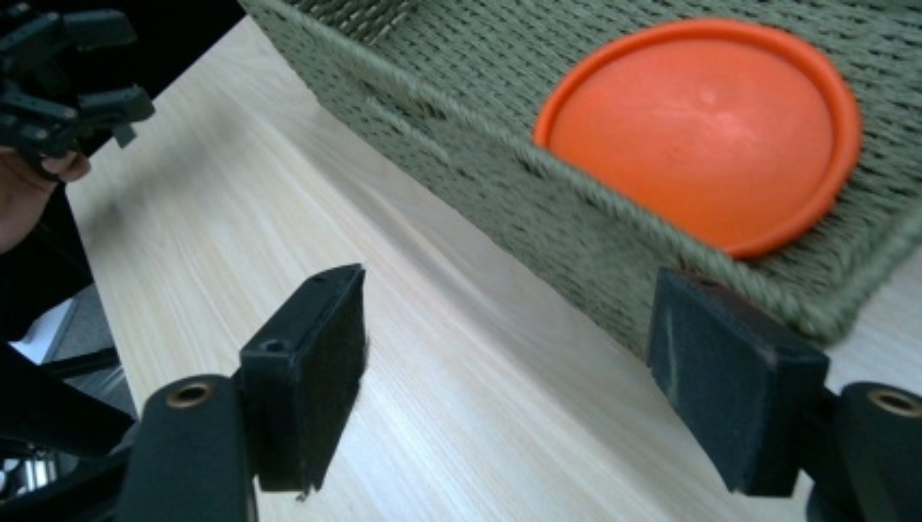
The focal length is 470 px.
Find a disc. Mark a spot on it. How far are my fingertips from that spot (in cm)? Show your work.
Where the fingertips would meet: at (497, 288), depth ≈ 11.2 cm
Disc: at (703, 131), depth ≈ 24.1 cm
Ahead = object depth − fingertip depth = 24.1 − 11.2 = 12.9 cm
Right of the fingertips ≈ 11.6 cm
Down from the fingertips ≈ -7.3 cm
Distance = √(ahead² + right² + down²) = √(12.9² + 11.6² + (-7.3)²) = 18.8 cm
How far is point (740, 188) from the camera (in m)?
0.222
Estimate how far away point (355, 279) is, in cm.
9.3
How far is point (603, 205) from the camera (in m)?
0.130
